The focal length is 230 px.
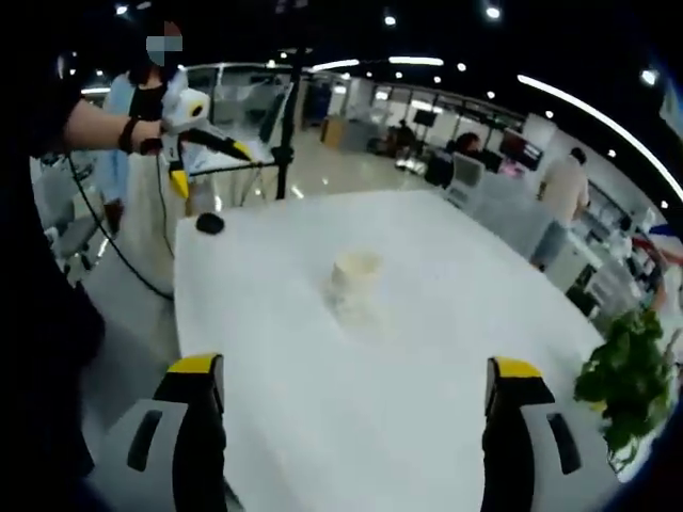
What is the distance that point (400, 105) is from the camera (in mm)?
4671

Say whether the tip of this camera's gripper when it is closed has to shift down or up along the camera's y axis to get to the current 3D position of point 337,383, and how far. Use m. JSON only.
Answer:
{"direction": "down", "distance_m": 0.132}

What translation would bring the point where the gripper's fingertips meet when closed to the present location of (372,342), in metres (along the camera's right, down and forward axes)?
(0.024, 0.091, 0.253)

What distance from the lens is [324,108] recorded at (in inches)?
188.70

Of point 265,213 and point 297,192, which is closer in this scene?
point 265,213

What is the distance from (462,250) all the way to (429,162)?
4208mm

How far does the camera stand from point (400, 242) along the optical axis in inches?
26.45

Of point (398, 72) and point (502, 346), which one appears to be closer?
point (502, 346)

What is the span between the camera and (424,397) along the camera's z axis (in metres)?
0.31

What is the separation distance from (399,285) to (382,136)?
5.52m

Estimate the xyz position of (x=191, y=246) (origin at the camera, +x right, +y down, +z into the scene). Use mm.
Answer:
(-404, -33, 463)

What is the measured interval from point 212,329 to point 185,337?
5.7 cm

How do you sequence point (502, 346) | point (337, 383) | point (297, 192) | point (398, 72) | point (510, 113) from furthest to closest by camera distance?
point (398, 72), point (510, 113), point (297, 192), point (502, 346), point (337, 383)

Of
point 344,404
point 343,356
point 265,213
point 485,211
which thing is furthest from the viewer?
point 485,211

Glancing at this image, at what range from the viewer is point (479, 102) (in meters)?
3.76

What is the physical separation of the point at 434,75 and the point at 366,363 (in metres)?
6.25

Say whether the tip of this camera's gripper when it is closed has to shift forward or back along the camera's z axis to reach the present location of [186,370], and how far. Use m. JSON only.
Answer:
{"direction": "back", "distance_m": 0.053}

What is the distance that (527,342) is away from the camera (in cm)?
43.3

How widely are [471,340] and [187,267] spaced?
25.44 inches

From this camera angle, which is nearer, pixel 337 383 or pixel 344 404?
pixel 344 404

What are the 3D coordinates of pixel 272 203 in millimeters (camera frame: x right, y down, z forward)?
(-267, -189, 705)

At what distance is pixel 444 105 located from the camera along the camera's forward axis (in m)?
4.30

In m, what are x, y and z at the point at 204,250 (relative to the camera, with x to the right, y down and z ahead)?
(-0.362, -0.024, 0.468)

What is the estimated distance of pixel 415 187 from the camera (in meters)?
3.88

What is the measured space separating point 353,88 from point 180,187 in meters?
6.05

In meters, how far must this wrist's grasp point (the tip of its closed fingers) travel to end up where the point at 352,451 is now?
0.23

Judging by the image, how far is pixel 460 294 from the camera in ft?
1.75
